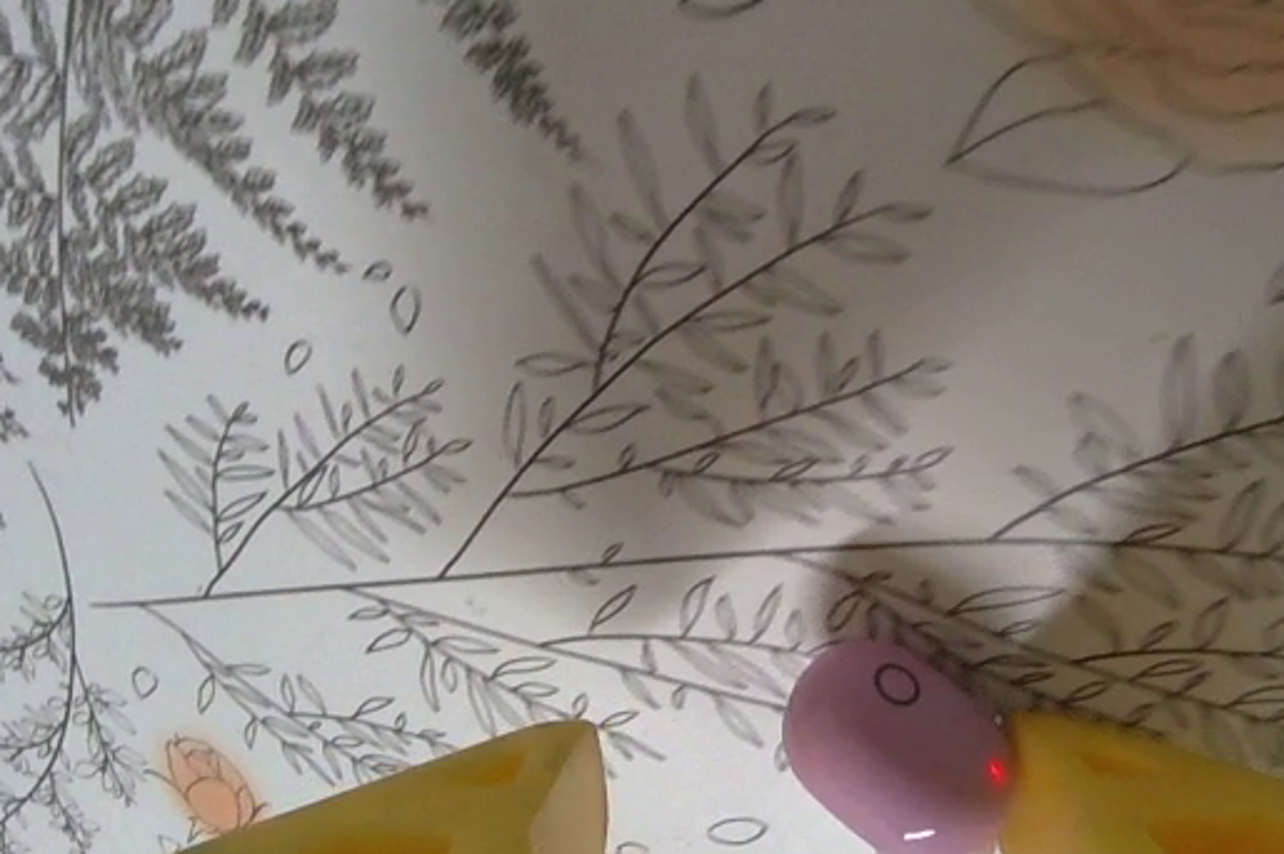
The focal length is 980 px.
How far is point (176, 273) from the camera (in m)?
0.103
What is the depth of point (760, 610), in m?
0.096
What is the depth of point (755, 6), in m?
0.072
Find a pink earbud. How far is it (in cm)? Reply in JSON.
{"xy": [898, 757], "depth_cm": 8.6}
